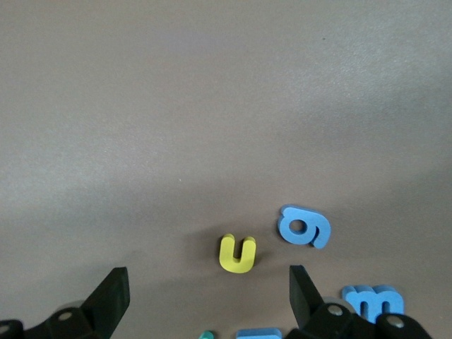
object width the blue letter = 1 inch.
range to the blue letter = 7 inches.
